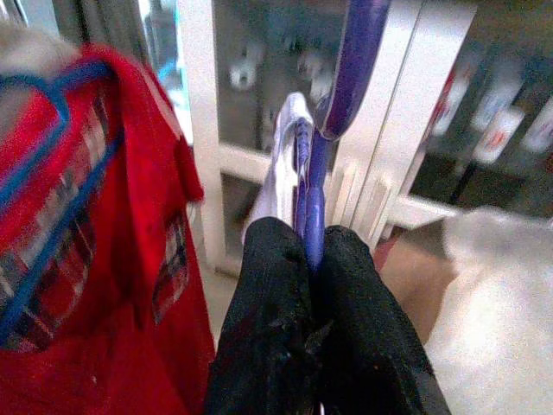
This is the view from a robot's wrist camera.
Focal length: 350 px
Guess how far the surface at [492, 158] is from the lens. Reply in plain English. In this image, the depth of the surface at [492, 158] is roughly 69.5 centimetres.
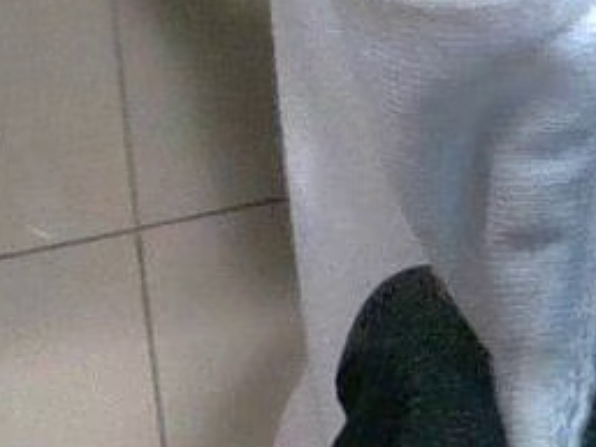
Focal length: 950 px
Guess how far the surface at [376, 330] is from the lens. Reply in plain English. In this image, the depth of the surface at [376, 330] is roughly 7.3 centimetres.
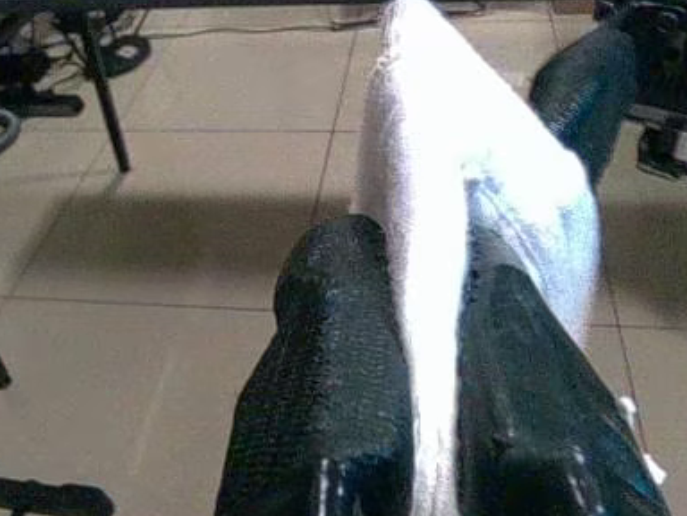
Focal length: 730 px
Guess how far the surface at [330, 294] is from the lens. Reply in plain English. In this image, the depth of the surface at [330, 294] is roughly 7.3 centimetres.
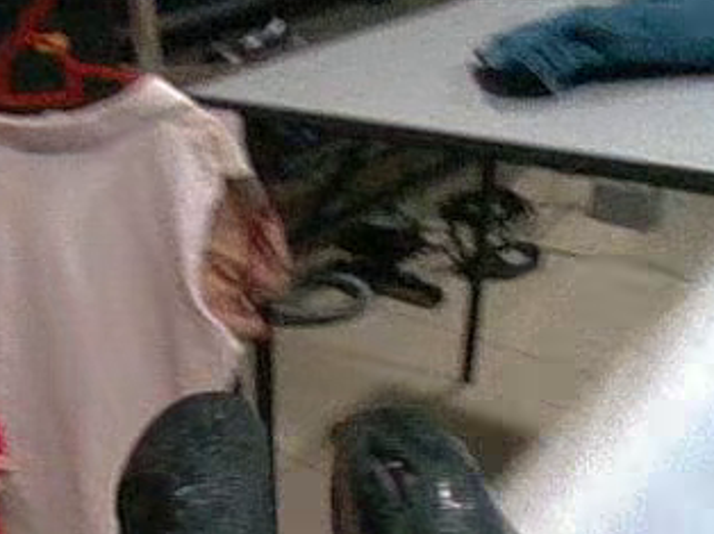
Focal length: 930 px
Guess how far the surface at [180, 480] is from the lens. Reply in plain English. In this image, the depth of the surface at [180, 480] is roughly 7.4 centimetres.
